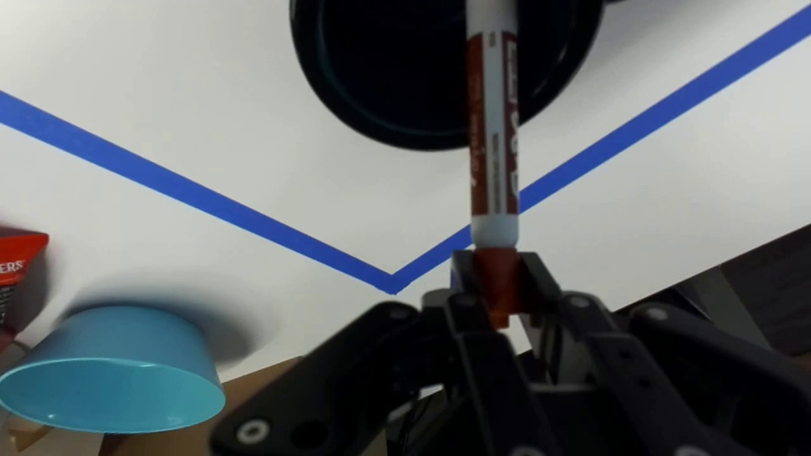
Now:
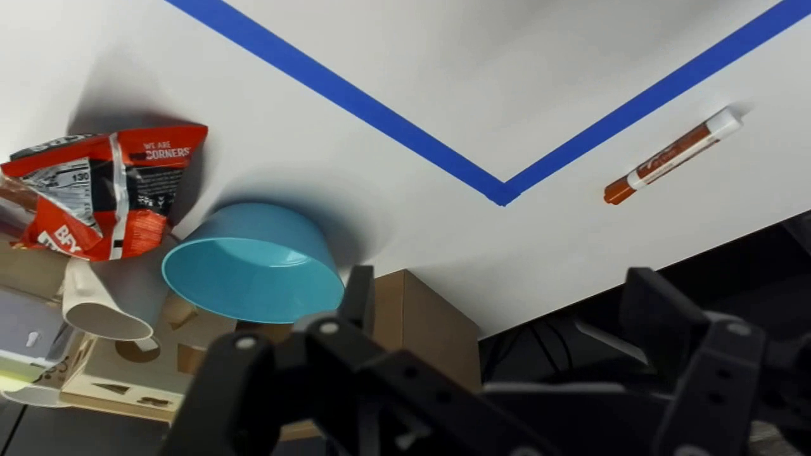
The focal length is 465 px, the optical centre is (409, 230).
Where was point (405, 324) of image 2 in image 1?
hidden
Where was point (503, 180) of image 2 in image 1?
[390, 272]
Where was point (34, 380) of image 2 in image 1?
out of view
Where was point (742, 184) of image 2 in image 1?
[612, 266]
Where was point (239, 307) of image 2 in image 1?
[104, 421]
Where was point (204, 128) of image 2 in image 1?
[44, 236]
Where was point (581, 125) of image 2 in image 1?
[461, 223]
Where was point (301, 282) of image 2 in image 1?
[179, 383]
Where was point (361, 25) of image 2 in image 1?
[220, 138]
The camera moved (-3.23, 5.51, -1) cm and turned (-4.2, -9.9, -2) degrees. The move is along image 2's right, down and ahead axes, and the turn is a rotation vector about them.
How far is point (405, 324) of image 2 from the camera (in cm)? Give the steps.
In image 1: hidden, so can't triangulate
Depth by eye ≈ 54.7 cm
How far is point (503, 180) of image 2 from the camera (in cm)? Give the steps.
In image 1: (390, 272)
Lens distortion: small
Without the rotation = (390, 272) rotated by (4.2, 9.9, 2) degrees = (470, 239)
Disparity in y = 239 - 180 = 59 px
Pixels from centre = 239 - 230 = 9 px
Depth = (focal length · move down - pixels from centre · move ahead) / disparity = (465 · 5.51 - 9 · (-1)) / 59 = (2562.15 - (-9)) / 59 = 2571.15 / 59 = 43.6 cm
